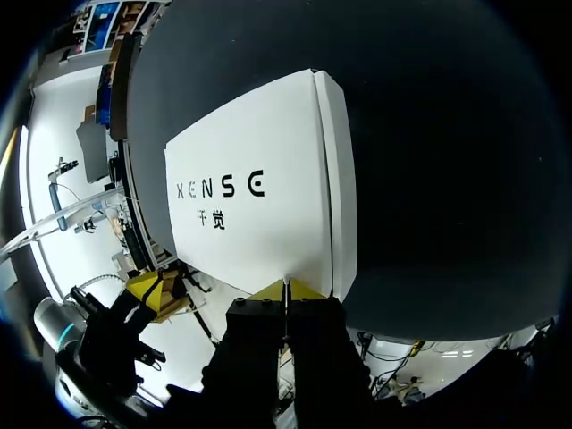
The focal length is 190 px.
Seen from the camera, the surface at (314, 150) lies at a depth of 8.0 centimetres.
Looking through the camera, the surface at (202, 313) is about 303.7 centimetres away.
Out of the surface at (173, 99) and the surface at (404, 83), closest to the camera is the surface at (404, 83).
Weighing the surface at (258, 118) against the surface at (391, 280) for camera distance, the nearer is the surface at (258, 118).
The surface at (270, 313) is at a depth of 6.9 centimetres.
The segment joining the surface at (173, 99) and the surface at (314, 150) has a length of 28.3 centimetres.
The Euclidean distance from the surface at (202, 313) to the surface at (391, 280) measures 387.6 centimetres.
